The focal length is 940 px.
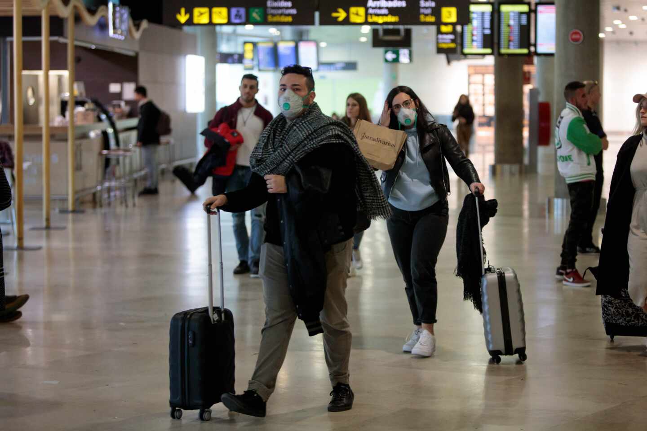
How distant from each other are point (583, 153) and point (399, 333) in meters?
2.62

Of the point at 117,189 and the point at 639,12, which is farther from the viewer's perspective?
the point at 639,12

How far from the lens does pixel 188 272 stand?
8344 millimetres

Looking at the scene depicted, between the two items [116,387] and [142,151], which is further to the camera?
[142,151]

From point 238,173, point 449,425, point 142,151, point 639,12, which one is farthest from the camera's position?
point 639,12

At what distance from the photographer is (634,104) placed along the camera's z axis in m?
42.7

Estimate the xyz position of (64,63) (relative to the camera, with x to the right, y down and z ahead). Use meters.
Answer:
(-5.24, -3.08, 19.08)

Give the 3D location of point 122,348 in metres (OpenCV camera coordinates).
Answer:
(-1.19, 0.79, 5.61)

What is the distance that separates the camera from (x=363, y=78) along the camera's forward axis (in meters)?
43.9

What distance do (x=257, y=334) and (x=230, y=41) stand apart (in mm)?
34114

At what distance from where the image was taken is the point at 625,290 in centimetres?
557

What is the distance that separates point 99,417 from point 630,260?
293cm

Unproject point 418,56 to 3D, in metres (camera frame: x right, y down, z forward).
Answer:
(4.32, -7.22, 42.97)

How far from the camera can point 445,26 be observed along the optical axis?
1777 cm

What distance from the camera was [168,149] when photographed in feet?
67.7

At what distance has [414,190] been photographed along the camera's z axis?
532cm

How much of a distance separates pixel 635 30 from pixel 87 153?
1059 inches

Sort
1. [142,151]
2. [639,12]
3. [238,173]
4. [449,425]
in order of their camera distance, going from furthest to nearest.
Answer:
1. [639,12]
2. [142,151]
3. [238,173]
4. [449,425]

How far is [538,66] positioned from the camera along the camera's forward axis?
99.7 ft

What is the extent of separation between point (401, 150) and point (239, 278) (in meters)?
3.04

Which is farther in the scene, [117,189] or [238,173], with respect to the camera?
[117,189]

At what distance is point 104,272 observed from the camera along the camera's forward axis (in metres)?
8.34

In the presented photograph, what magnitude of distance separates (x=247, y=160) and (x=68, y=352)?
281 cm
